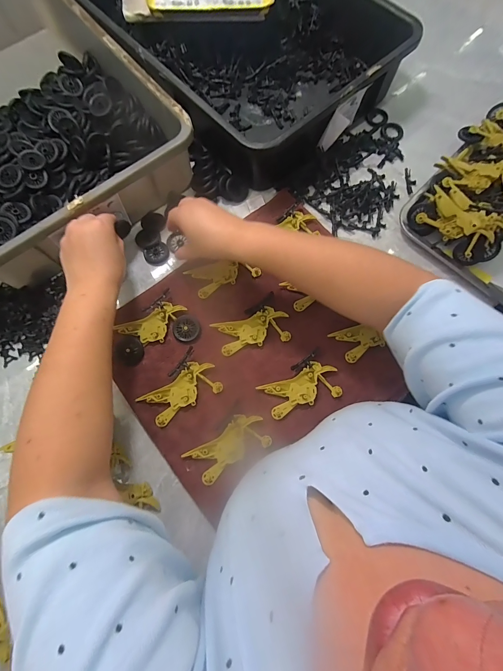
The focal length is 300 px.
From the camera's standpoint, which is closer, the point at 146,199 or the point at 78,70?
the point at 146,199

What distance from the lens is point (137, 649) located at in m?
0.174

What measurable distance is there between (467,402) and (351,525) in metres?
0.132

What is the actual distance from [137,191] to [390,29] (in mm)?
493

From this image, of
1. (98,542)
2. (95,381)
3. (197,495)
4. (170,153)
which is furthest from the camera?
(170,153)

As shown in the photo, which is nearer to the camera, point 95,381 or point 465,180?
point 95,381

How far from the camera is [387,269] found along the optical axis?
0.306 metres

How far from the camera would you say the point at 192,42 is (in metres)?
0.520

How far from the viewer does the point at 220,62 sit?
1.769 ft

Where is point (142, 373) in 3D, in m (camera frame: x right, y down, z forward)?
(-0.150, 0.053, 0.409)

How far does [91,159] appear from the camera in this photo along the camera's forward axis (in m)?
0.479

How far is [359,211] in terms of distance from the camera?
18.73 inches

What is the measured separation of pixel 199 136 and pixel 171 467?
1.755 feet

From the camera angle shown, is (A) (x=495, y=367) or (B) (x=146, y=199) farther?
(B) (x=146, y=199)

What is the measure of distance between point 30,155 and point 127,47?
0.224 m

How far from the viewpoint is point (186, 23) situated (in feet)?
1.646

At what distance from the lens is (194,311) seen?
1.422ft

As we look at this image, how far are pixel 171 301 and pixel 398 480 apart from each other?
35.1 centimetres

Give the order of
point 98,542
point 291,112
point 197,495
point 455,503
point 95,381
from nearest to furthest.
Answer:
point 455,503, point 98,542, point 95,381, point 197,495, point 291,112

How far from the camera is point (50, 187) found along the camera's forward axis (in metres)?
0.481

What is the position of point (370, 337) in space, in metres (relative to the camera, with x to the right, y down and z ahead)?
(0.165, 0.003, 0.413)

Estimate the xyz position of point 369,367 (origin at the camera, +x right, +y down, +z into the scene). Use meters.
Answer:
(0.161, 0.044, 0.405)

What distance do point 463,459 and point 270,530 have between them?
0.520ft
